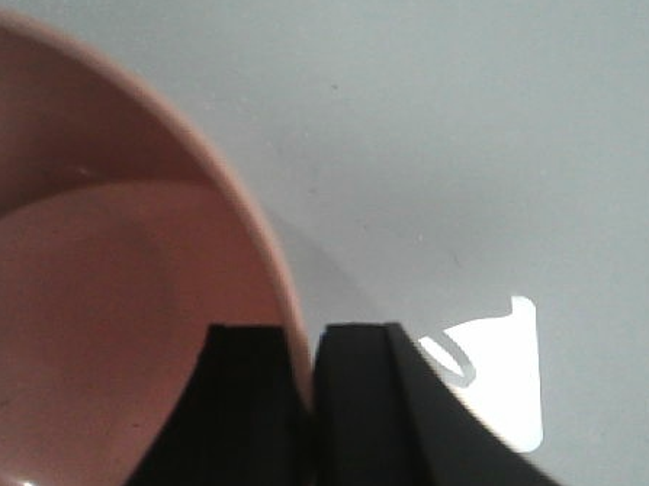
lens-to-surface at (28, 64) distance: 137 mm
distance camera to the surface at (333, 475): 83 mm
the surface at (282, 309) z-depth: 173 mm
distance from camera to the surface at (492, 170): 183 mm
